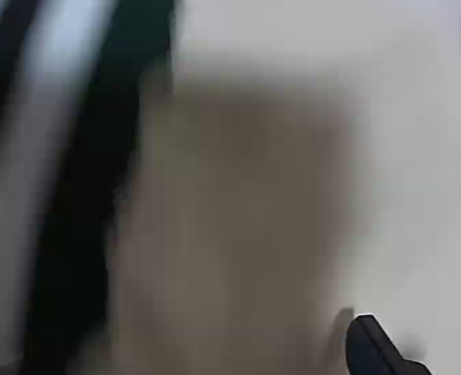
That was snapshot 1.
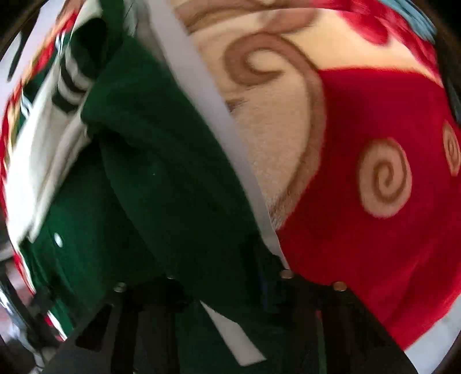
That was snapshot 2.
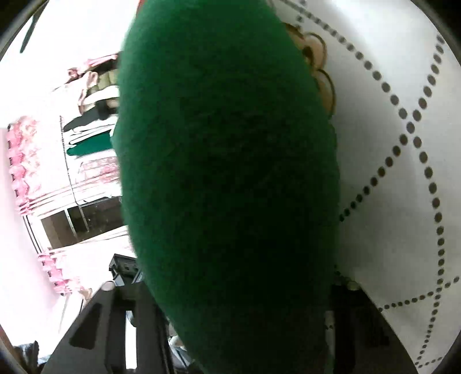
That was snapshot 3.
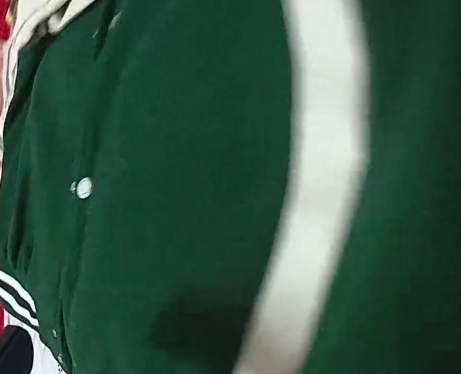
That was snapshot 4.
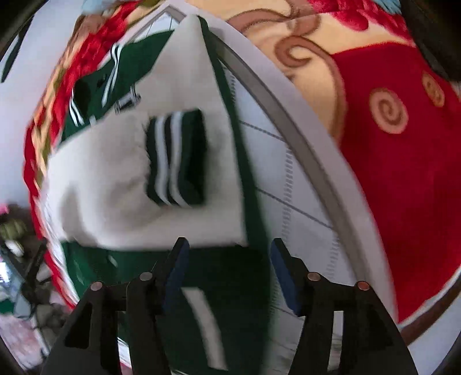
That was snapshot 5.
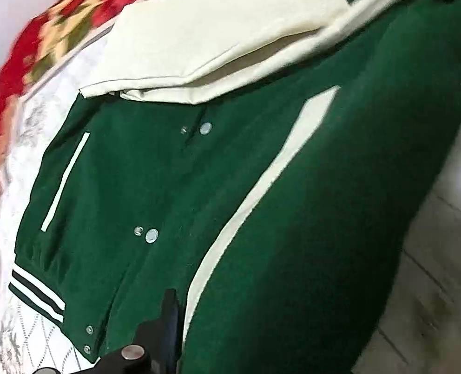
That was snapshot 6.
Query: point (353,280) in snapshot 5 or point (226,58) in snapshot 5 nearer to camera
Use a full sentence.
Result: In the depth comparison of point (353,280) in snapshot 5 and point (226,58) in snapshot 5, the closer one is point (353,280) in snapshot 5.
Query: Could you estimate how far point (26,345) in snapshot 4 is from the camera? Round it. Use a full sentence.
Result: The distance from the camera to point (26,345) in snapshot 4 is 4 inches.
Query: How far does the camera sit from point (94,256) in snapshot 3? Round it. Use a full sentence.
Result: The distance from the camera to point (94,256) in snapshot 3 is 80 inches.
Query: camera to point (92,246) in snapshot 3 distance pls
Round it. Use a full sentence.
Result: Along the camera's viewing axis, point (92,246) in snapshot 3 is 84 inches out.
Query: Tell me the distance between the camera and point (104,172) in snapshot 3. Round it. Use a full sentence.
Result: The image puts point (104,172) in snapshot 3 at a depth of 78 inches.
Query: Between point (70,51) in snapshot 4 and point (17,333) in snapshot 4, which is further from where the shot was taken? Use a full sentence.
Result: Comparing point (17,333) in snapshot 4 with point (70,51) in snapshot 4, the object at greater depth is point (70,51) in snapshot 4.
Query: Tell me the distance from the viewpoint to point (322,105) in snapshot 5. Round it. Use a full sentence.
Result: The estimated depth of point (322,105) in snapshot 5 from the camera is 6 inches.
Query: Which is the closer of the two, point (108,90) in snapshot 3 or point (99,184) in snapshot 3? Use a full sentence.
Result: Between point (108,90) in snapshot 3 and point (99,184) in snapshot 3, the one that comes first in depth is point (108,90) in snapshot 3.
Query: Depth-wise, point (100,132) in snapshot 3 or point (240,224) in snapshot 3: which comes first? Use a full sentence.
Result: Looking at point (100,132) in snapshot 3 and point (240,224) in snapshot 3, the camera sits closer to point (240,224) in snapshot 3.
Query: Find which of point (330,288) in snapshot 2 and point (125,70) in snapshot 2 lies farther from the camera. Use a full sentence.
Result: Comparing how far point (330,288) in snapshot 2 and point (125,70) in snapshot 2 are from the camera, the farther is point (125,70) in snapshot 2.
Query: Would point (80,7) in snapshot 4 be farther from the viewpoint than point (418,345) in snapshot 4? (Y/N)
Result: Y
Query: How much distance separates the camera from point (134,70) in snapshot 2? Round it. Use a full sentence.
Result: The distance from the camera to point (134,70) in snapshot 2 comes out to 4 inches.
